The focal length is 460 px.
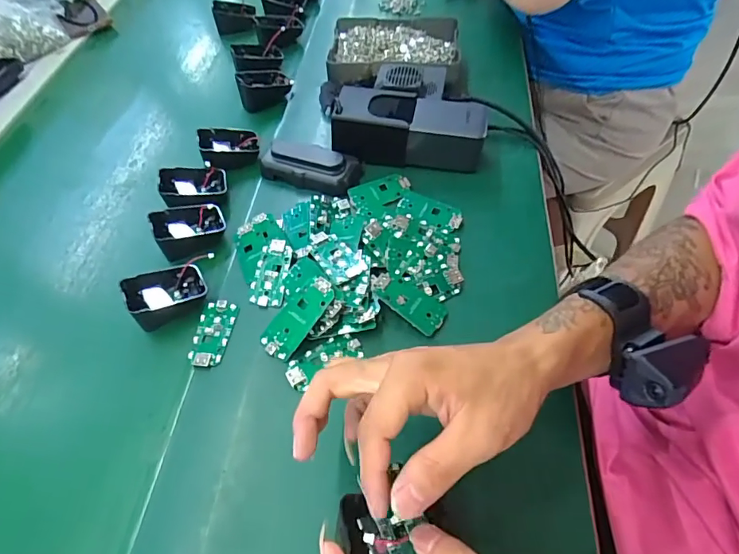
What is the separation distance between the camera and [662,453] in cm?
38.7

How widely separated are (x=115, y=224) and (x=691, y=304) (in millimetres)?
527

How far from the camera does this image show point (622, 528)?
39.1 centimetres

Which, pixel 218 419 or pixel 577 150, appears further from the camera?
pixel 577 150

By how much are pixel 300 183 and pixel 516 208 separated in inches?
8.78

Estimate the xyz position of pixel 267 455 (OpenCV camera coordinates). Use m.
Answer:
(-0.076, 0.132, 0.333)

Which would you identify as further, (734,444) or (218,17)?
(218,17)

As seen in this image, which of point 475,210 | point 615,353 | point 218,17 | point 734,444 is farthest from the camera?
point 218,17

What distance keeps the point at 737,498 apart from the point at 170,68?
1335 millimetres

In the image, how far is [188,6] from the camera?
106.7 cm

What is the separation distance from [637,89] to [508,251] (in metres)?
0.435

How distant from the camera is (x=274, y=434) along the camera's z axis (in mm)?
342

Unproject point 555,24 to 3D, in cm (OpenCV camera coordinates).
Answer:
(25.2, -34.8, 67.2)

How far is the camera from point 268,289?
1.344ft

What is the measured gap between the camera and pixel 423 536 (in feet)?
0.829

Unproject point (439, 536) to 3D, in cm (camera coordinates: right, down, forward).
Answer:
(3.6, 13.9, 25.1)

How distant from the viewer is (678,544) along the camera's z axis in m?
0.358

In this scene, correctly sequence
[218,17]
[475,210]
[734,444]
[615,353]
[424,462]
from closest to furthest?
[424,462] < [615,353] < [734,444] < [475,210] < [218,17]

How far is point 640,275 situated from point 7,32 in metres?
0.934

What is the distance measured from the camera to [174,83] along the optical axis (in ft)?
4.050

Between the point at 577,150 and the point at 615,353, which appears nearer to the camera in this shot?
the point at 615,353

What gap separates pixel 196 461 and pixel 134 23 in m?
1.069

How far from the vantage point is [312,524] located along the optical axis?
0.312 metres
